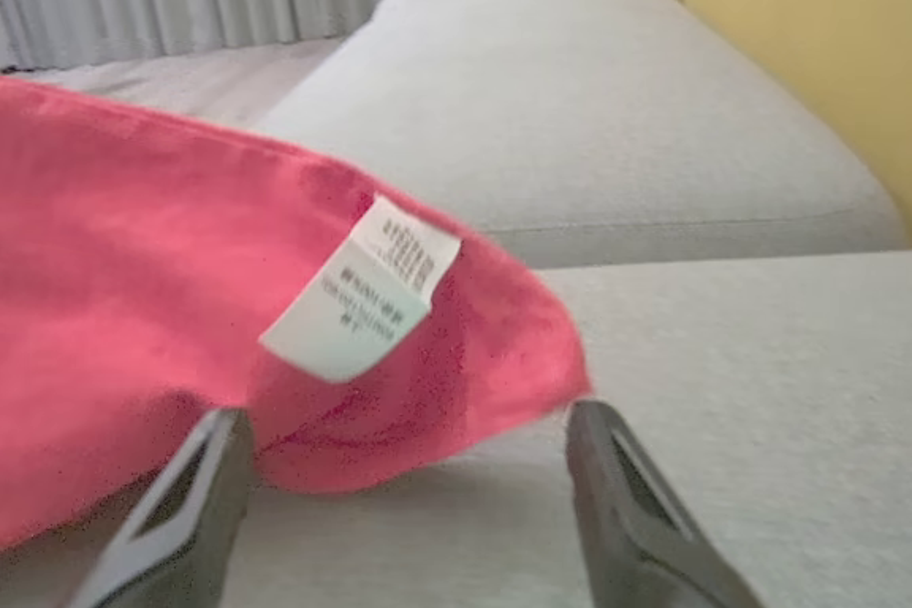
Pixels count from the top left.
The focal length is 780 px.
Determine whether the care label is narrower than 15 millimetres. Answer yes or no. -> No.
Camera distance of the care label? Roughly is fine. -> 183 millimetres.
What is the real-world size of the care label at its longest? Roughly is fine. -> 47 millimetres.
